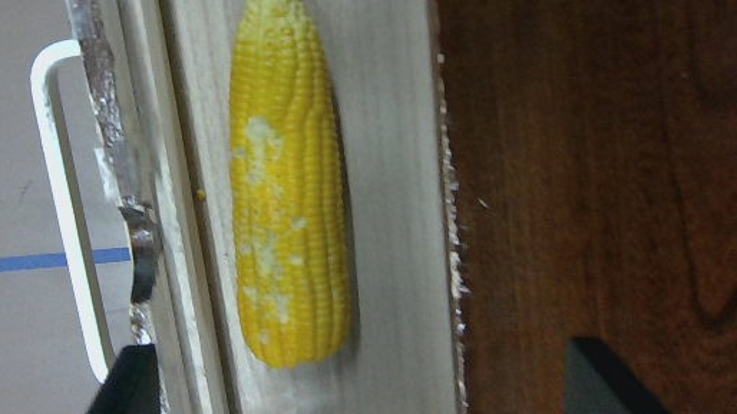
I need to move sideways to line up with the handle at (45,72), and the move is 4.9 in to the left.
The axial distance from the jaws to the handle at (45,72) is 5.2 in.
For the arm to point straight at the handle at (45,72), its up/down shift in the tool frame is 2.4 in up.
